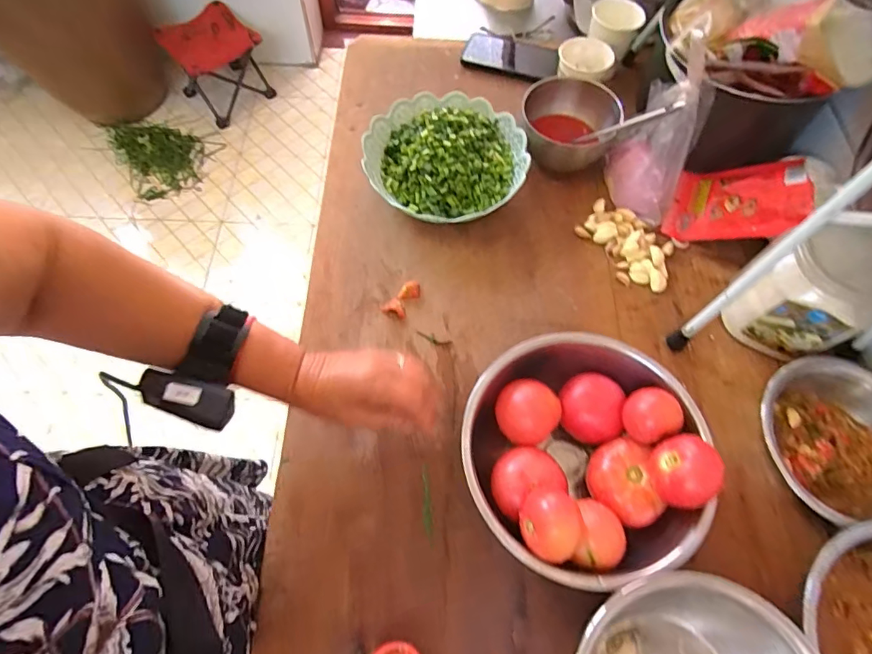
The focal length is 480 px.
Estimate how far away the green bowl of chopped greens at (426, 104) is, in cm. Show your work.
Edges: (361, 159), (531, 159)
Actual span ≈ 22.0 cm
Span in pixels = 531 - 361 = 170 px
Depth = focal length * actual span / span in pixels = 480 * 22.0 / 170 = 62.1 cm
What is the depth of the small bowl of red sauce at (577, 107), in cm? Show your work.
Edges: (521, 117), (624, 117)
Actual span ≈ 13.6 cm
Span in pixels = 624 - 521 = 103 px
Depth = focal length * actual span / span in pixels = 480 * 13.6 / 103 = 63.4 cm
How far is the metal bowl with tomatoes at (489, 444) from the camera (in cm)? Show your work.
Edges: (588, 332), (590, 592)
Actual span ≈ 24.2 cm
Span in pixels = sqrt((590 - 588)^2 + (592 - 332)^2) = 260 px
Depth = focal length * actual span / span in pixels = 480 * 24.2 / 260 = 44.7 cm
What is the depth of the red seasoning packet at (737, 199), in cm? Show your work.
Edges: (663, 219), (814, 198)
Actual span ≈ 18.7 cm
Span in pixels = sqrt((814 - 663)^2 + (219 - 198)^2) = 152 px
Depth = focal length * actual span / span in pixels = 480 * 18.7 / 152 = 59.1 cm
